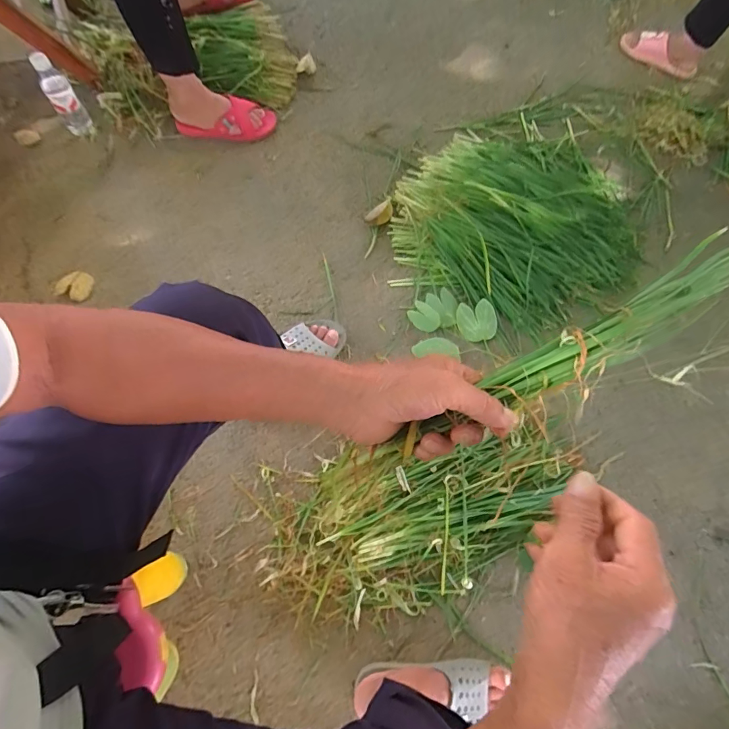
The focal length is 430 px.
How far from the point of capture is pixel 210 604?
2.376 ft

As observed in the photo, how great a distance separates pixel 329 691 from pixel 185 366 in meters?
0.653

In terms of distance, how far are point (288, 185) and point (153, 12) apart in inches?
15.08

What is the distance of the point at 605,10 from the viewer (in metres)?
1.363

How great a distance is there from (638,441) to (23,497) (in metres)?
0.988

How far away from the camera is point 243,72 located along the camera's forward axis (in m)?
1.079

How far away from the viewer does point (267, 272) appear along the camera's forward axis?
3.149 feet

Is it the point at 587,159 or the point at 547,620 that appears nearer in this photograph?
the point at 547,620

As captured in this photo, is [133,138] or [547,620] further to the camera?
[133,138]

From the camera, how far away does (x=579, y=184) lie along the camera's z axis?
41.12 inches

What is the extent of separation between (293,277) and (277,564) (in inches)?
22.77

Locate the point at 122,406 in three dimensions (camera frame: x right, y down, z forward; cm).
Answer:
(-17.7, 3.1, 31.7)

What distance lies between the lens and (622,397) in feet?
2.926

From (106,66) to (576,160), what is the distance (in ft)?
3.815

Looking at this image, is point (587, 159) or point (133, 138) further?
point (587, 159)

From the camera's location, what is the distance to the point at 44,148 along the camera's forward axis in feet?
3.332

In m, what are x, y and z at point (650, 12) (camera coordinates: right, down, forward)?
(0.937, -1.155, 1.421)

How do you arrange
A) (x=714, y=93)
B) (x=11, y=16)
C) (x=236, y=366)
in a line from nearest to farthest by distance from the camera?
(x=236, y=366) < (x=11, y=16) < (x=714, y=93)

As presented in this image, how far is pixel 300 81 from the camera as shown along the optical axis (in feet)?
3.853

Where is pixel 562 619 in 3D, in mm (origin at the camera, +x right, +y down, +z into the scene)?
(110, 141, 240)

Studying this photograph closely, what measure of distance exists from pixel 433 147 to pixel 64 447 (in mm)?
1080

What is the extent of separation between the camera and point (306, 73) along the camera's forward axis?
1.178m

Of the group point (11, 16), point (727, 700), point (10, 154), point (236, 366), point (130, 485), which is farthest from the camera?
point (10, 154)
